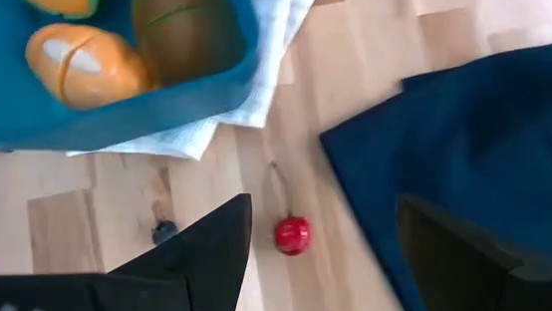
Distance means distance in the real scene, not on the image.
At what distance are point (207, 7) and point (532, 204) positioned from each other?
0.20 metres

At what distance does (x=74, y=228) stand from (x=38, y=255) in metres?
0.03

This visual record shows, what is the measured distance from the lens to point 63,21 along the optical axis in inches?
7.32

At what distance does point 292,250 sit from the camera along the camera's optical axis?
0.18m

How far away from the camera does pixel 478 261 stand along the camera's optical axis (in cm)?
6.2

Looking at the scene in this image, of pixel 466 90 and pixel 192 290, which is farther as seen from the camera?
pixel 466 90

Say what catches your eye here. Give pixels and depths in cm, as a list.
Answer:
- small red cherry (293, 234): 18.1 cm

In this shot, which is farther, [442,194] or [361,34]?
[361,34]

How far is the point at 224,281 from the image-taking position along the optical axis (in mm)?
79

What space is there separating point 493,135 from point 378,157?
0.07 meters

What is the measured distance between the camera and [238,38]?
15.0cm

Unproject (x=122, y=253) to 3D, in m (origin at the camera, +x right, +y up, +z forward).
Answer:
(-0.093, -0.059, 0.201)

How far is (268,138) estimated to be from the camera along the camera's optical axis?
205 millimetres

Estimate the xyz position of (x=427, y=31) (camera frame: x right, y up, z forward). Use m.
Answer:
(0.101, 0.083, 0.207)

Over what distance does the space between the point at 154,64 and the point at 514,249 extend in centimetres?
15.5

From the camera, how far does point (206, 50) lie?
0.482 ft

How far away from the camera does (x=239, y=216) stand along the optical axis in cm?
8.9
